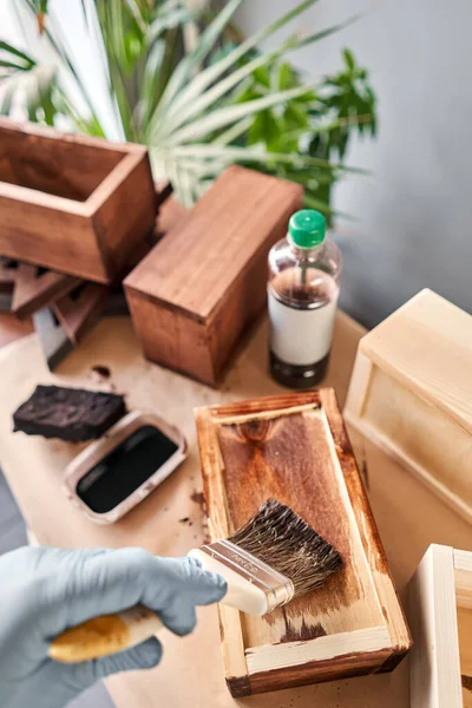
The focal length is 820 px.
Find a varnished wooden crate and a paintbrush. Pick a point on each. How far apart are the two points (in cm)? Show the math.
Varnished wooden crate: at (333, 509), depth ≈ 63.5 cm
Paintbrush: at (244, 570), depth ≈ 54.7 cm
Gap across the image ≈ 7.4 cm
Depth gap = 63.5 - 54.7 = 8.8 cm
Straight-line distance = √(gap across the image² + depth gap²) = √(7.4² + 8.8²) = 11.5 cm
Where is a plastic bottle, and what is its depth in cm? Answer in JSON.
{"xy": [303, 301], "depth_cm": 71.5}
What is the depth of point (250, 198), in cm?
79.2
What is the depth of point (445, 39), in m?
0.893
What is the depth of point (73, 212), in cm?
71.3
